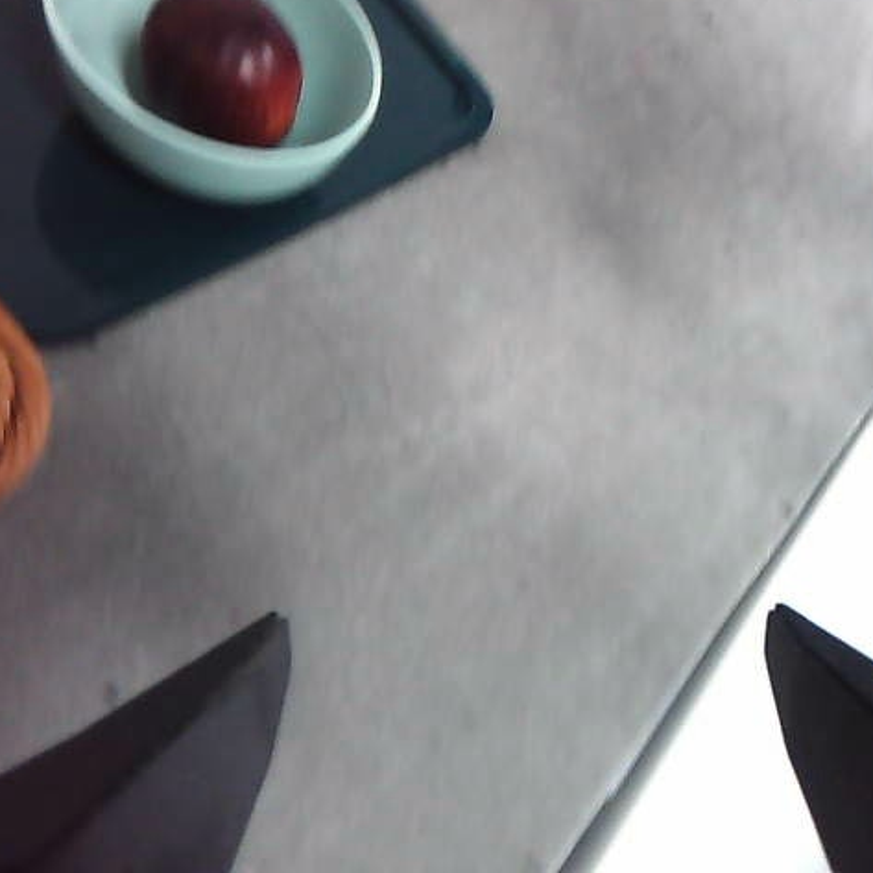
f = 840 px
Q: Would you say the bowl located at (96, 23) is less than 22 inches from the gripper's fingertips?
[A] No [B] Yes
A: B
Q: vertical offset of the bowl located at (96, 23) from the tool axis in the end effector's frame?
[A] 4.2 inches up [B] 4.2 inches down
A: A
